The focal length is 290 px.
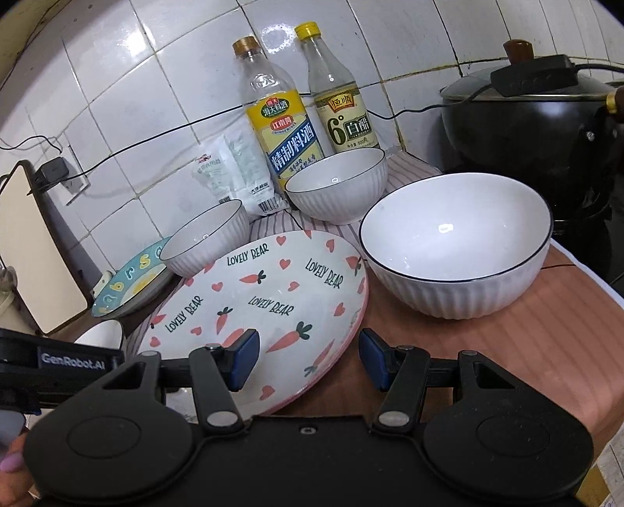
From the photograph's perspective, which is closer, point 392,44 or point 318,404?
point 318,404

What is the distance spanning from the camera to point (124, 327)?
332 millimetres

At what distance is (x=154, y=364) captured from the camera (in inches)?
3.05

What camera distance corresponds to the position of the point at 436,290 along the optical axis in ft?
0.381

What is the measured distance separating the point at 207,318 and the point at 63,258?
43.5 cm

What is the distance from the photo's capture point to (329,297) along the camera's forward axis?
20.3 cm

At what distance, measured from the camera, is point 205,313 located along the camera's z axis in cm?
25.7

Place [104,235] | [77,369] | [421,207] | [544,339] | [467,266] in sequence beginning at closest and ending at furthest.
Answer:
[77,369] → [544,339] → [467,266] → [421,207] → [104,235]

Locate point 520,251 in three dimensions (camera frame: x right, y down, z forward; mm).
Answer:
(118, -10, 129)

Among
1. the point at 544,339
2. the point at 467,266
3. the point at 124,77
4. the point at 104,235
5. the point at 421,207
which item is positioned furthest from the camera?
the point at 104,235

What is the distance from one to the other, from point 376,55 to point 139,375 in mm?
480

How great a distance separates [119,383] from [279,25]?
1.527ft

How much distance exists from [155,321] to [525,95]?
1.308 ft

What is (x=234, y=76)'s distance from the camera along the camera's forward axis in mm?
352

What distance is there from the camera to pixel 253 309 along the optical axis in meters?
0.236

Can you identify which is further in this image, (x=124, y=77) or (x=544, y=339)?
(x=124, y=77)

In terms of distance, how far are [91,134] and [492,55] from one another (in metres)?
0.731

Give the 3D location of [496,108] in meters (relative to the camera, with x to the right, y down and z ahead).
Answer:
(0.180, -0.154, 0.201)

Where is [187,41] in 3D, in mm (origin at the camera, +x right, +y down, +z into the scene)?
(-185, -350, 308)

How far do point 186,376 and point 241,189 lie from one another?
354mm

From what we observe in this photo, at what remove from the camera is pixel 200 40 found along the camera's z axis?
1.023ft

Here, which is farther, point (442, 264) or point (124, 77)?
point (124, 77)

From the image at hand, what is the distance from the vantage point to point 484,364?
3.01 inches
